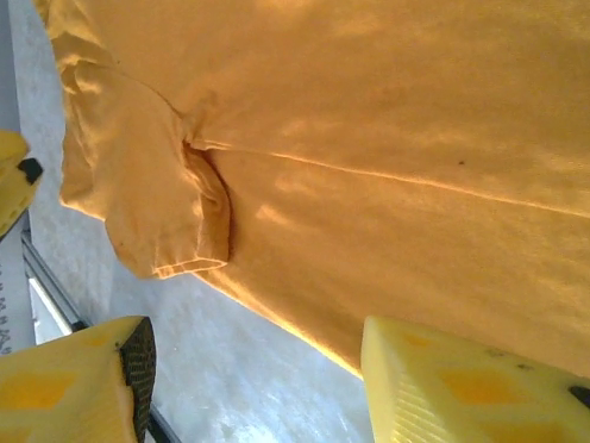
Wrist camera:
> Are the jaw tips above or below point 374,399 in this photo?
Above.
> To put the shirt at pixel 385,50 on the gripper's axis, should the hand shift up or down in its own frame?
Up.
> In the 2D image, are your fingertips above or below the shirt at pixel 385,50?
Below.
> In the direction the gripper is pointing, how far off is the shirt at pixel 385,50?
~0.104 m.
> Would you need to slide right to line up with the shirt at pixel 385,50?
Yes.
